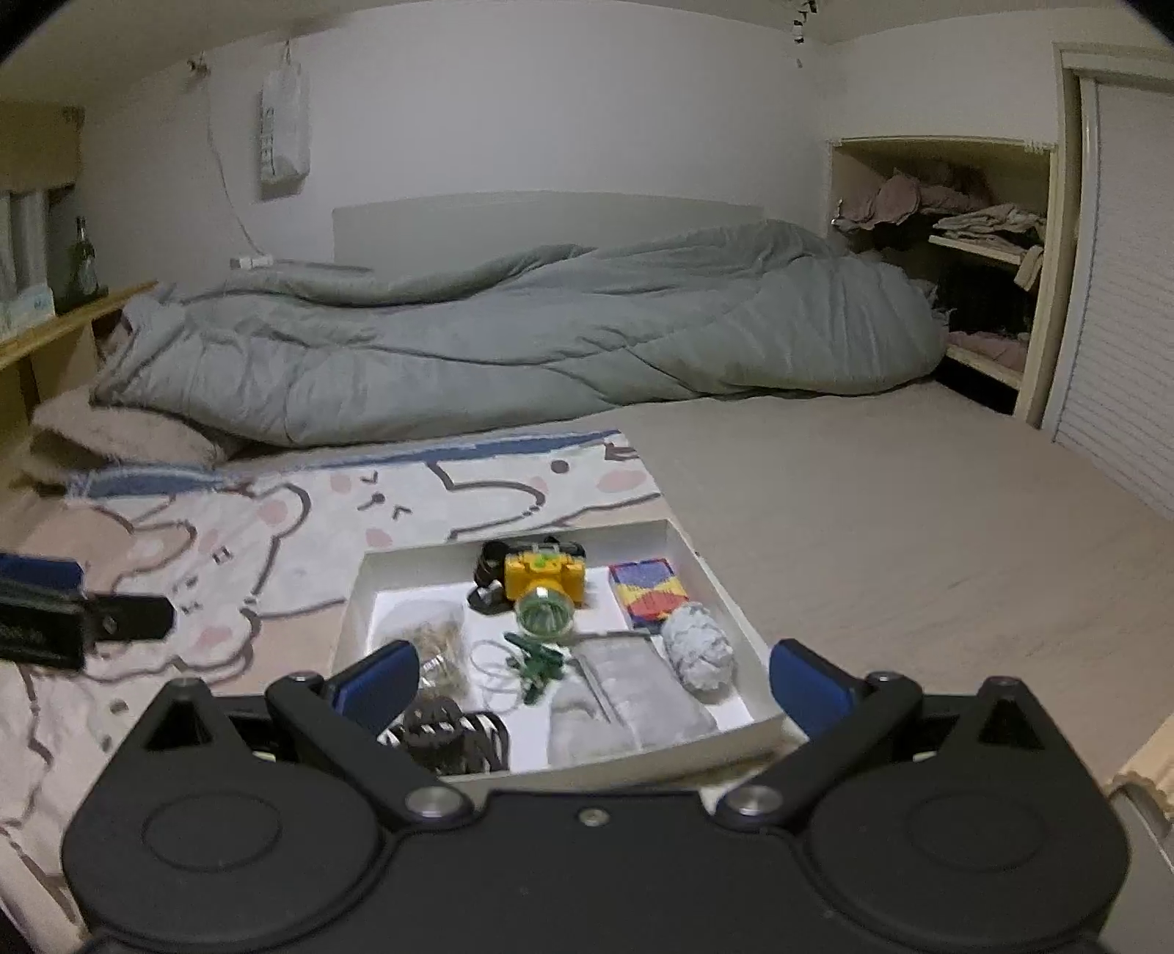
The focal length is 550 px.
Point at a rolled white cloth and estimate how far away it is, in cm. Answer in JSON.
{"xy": [698, 646], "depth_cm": 40.3}
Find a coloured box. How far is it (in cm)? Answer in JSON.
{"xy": [646, 591], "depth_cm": 49.7}
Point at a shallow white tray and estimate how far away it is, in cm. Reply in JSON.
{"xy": [352, 616], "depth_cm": 43.8}
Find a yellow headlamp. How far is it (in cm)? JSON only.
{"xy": [543, 577], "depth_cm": 47.2}
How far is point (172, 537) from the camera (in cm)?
58.1
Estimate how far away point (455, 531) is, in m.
0.62
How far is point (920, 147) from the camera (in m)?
1.00
